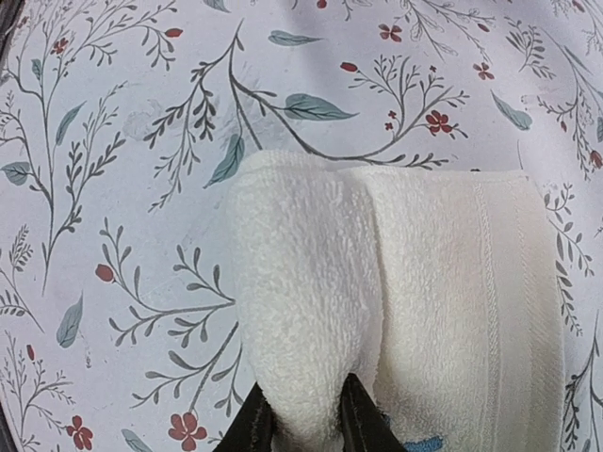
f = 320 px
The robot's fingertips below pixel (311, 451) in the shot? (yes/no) No.
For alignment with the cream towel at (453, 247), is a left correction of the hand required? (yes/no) No.
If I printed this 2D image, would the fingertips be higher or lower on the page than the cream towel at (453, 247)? Lower.
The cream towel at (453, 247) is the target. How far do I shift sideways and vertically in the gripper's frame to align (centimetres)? Right: 5.8 centimetres, up: 2.9 centimetres.
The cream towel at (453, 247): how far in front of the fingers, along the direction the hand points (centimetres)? 4.0 centimetres.
